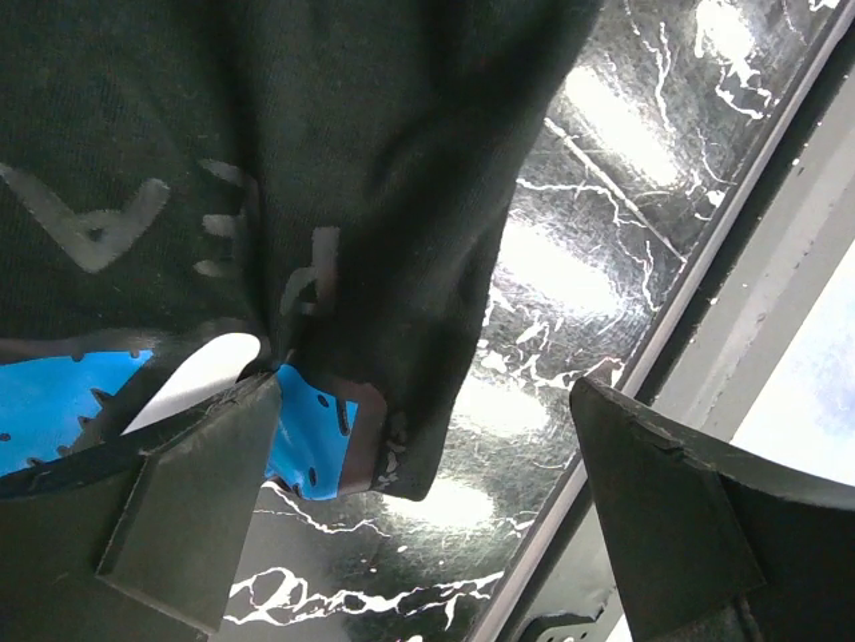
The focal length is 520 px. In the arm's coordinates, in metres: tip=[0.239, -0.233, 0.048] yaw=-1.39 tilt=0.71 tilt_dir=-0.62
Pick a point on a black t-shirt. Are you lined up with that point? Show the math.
Black t-shirt: at (274, 179)
Going straight down, the gripper lands at: (365, 345)
Gap right in the image: about -0.028 m
Gap up in the image: about 0.058 m
Image right, in the arm's axes = (cos(yaw), sin(yaw)) = (cos(-1.39), sin(-1.39)) = (0.180, -0.984)
Image up, in the arm's axes = (-sin(yaw), cos(yaw)) = (0.984, 0.180)
Move = gap right * image right + gap up * image up = -0.028 * (0.180, -0.984) + 0.058 * (0.984, 0.180) = (0.052, 0.038) m
Target = tip + move = (0.239, -0.233) + (0.052, 0.038) = (0.291, -0.195) m
Length of the move = sqrt(0.052^2 + 0.038^2) = 0.064 m
Lined up (within 0.02 m)? 0.064 >= 0.02, so no
